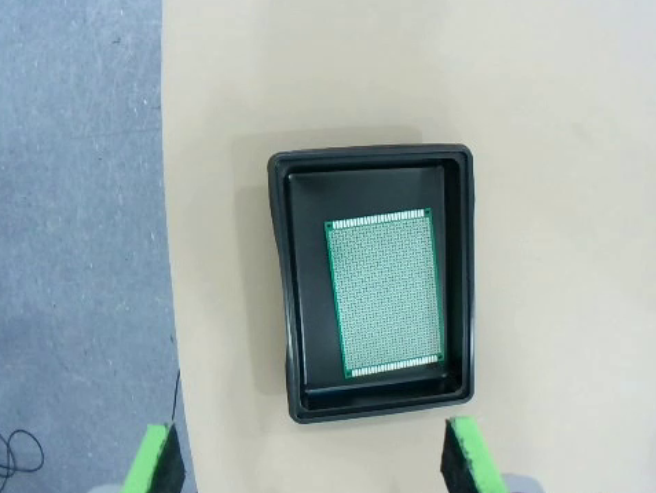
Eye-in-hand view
### In this picture, how far from the camera is the spot at pixel <136, 227> in centimeters? Answer in JSON.
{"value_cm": 117.3}

### how far apart the spot at pixel <171, 139> and the spot at pixel <70, 13>
Give it in centimeters. Answer in JSON.
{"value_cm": 107.7}

### the spot at pixel <528, 117> or the spot at pixel <70, 13> nearer to camera
Answer in JSON.
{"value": "spot at pixel <528, 117>"}

### Estimate how far from the lens the spot at pixel <171, 139> is. Give it in centimeters. Answer in JSON.
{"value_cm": 33.2}

